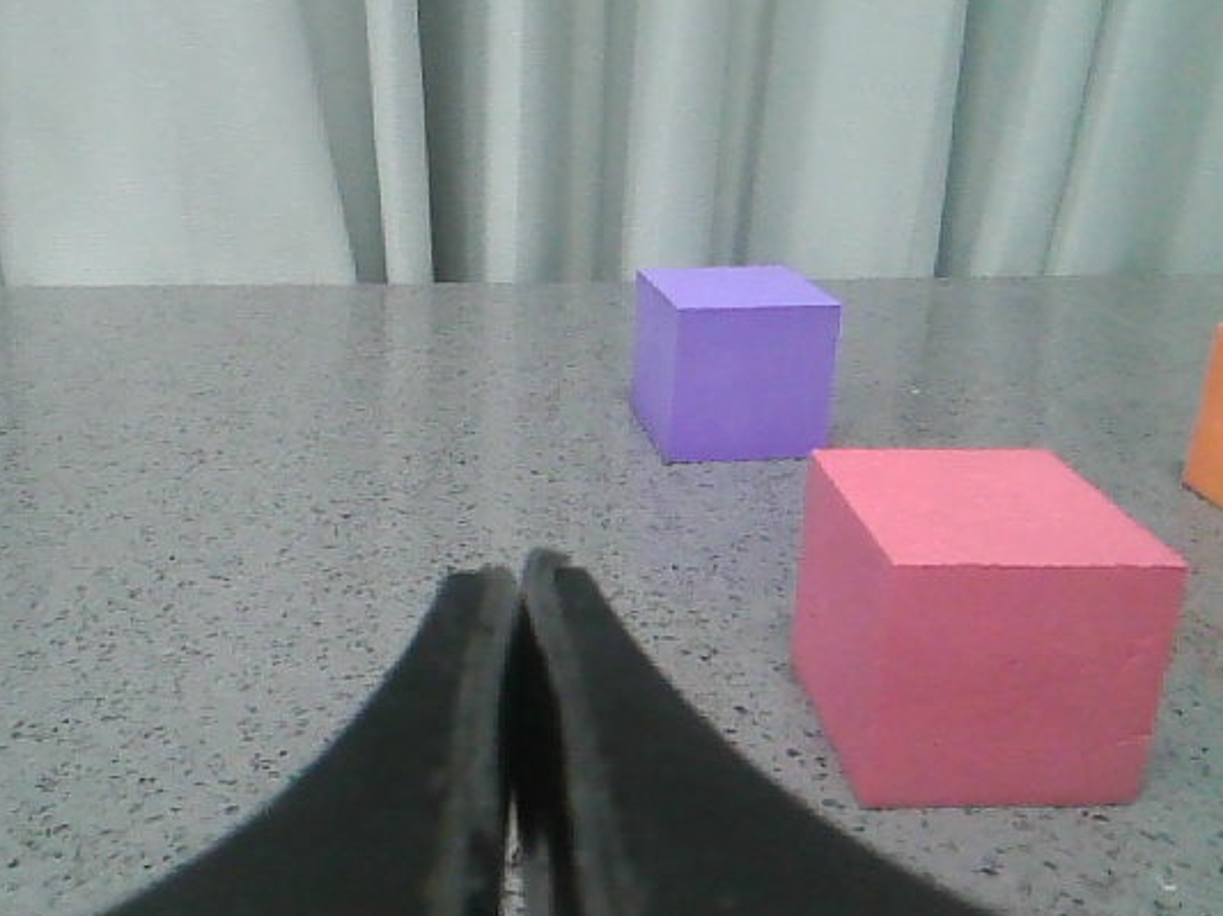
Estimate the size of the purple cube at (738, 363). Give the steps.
Real span ≈ 7.9 cm
Edge pixels: (634, 363), (834, 363)
Span in pixels = 834 − 634 = 200 px
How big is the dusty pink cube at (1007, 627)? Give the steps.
Real span ≈ 8.4 cm
Edge pixels: (795, 627), (1173, 627)
Span in pixels = 1173 − 795 = 378 px
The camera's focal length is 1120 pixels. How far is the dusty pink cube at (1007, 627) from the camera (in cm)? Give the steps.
Depth = focal length × real span ÷ span in pixels = 1120 × 8.4 ÷ 378 = 24.9 cm
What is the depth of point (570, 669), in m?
0.095
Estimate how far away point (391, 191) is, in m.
0.642
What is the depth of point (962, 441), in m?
0.437
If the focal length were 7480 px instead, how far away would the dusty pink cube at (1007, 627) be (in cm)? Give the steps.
Depth = focal length × real span ÷ span in pixels = 7480 × 8.4 ÷ 378 = 166.2 cm
